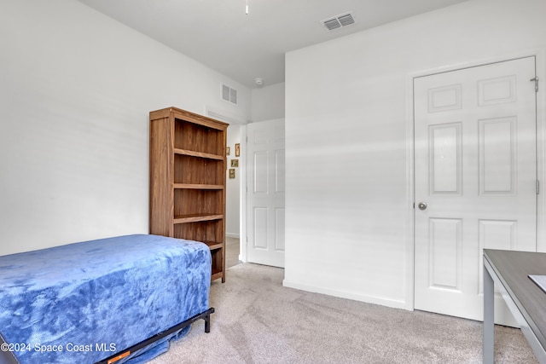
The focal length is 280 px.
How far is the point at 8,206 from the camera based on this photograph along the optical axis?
1875mm

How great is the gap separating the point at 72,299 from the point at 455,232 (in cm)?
269

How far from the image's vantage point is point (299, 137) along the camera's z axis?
3.04 m

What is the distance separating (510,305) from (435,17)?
2.34m

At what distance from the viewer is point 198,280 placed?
2.05 m

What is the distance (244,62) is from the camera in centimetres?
336

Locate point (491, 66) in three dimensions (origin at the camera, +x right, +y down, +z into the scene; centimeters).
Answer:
(172, -91, 222)

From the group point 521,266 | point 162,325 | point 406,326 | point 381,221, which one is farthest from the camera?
point 381,221

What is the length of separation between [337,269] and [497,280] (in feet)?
5.43

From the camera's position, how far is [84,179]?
89.7 inches

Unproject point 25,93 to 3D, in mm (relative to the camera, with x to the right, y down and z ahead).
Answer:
(-1729, -619, 1962)

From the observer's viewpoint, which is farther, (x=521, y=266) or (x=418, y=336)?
(x=418, y=336)

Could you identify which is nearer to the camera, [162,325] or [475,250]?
[162,325]

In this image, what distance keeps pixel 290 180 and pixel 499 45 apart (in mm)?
2091

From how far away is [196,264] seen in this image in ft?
6.73

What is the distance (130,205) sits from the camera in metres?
2.63

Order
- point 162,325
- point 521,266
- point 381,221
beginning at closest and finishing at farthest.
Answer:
point 521,266 < point 162,325 < point 381,221

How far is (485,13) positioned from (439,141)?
40.8 inches

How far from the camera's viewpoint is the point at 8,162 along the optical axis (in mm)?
1879

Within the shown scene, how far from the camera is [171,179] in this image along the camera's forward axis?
2.60 metres

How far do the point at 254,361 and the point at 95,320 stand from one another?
3.03 feet

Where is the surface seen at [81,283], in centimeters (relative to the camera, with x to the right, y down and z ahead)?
(-97, 51, 143)
